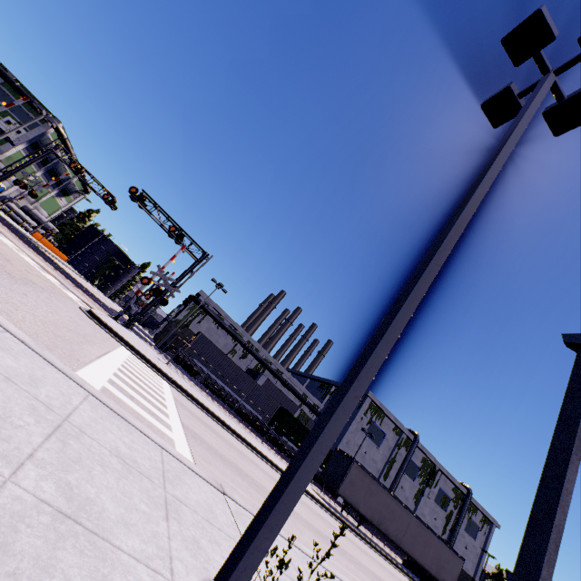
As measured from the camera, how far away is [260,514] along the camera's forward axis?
250 cm

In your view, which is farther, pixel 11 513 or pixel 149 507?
pixel 149 507

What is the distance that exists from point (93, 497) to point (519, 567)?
4.87 m

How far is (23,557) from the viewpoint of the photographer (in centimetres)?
136

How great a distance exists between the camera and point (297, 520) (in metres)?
8.77

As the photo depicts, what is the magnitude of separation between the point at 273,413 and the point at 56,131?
51.6 meters

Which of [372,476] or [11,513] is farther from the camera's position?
[372,476]

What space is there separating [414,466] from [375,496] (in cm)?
3442

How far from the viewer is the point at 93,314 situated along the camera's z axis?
45.9 feet

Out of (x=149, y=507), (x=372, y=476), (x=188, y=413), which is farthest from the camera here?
(x=372, y=476)

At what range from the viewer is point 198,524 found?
2.99 metres

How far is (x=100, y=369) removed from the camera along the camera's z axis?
22.2 ft

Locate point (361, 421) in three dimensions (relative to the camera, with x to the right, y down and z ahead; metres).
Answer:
(11.56, 21.28, 47.12)

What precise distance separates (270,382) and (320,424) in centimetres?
4226

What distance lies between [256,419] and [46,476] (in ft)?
107

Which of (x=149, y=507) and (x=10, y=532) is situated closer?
(x=10, y=532)

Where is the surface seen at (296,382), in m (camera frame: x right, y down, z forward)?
(1.07, 16.74, 52.78)

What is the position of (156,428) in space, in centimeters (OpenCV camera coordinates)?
(-281, 288, 609)

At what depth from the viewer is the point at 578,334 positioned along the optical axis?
493 cm

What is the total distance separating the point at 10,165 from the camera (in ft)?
91.6

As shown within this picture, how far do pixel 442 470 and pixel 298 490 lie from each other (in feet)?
211

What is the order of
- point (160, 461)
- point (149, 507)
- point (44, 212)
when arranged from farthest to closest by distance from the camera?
point (44, 212) > point (160, 461) > point (149, 507)

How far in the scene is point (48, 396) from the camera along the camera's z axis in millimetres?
2963
